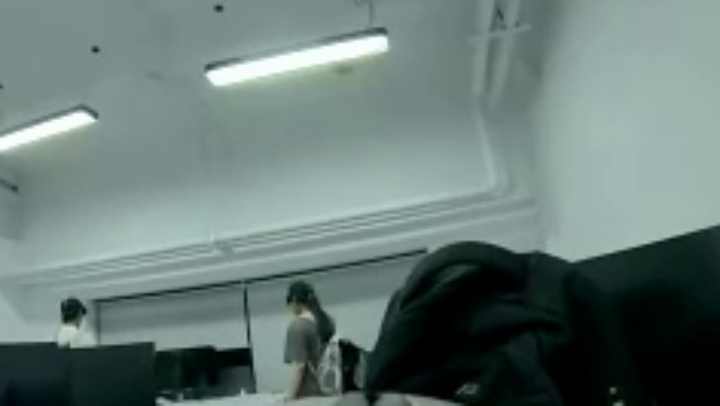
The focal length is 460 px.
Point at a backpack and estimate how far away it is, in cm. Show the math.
Location: (498, 331)
Edges: (388, 308), (630, 360)
Size in pixels = √((630 − 388)² + (360 − 308)²) = 248 px
Actual size ≈ 29.3 cm
Distance = focal length × actual size / size in pixels = 460 × 29.3 / 248 = 54.3 cm
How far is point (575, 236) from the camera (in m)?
3.069
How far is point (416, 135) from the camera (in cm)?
369.7
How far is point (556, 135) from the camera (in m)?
3.084
